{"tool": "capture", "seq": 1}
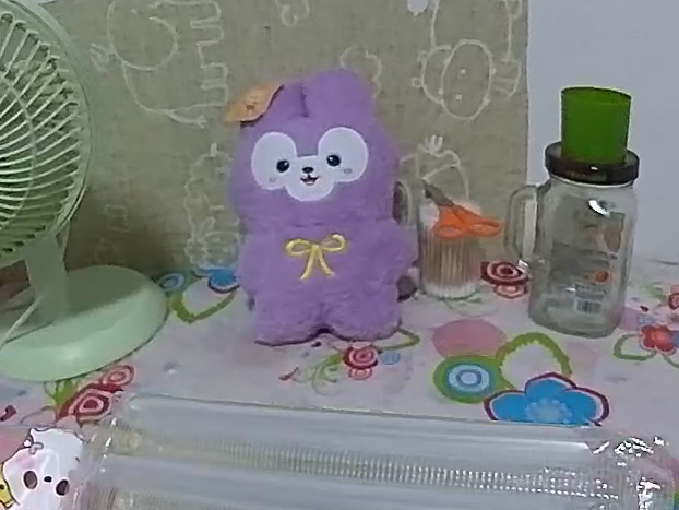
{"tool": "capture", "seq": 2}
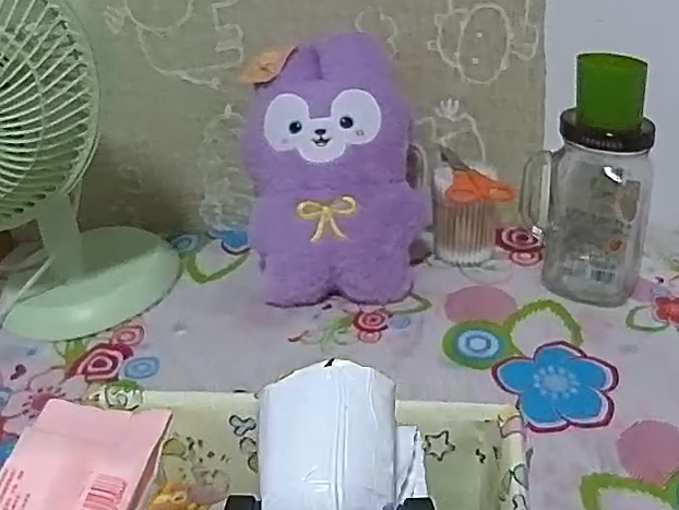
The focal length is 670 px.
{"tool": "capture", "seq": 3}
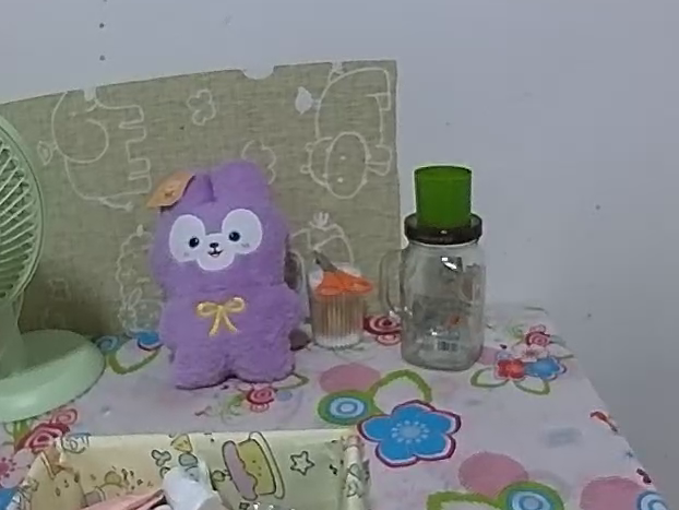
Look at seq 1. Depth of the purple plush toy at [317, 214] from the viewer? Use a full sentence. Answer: The purple plush toy at [317, 214] lies at roughly 19.5 inches from the camera.
